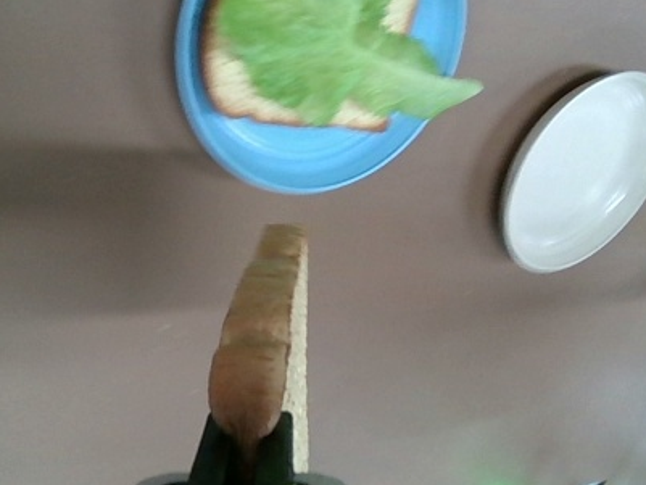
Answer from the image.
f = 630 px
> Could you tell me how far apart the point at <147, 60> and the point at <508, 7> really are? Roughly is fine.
11in
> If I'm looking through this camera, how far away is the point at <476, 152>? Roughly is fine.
21in
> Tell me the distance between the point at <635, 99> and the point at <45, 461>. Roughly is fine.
23in
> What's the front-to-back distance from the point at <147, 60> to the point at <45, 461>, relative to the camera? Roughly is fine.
4in
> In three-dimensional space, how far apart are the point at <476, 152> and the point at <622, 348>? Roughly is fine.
19in
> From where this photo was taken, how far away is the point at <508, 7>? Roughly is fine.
18in
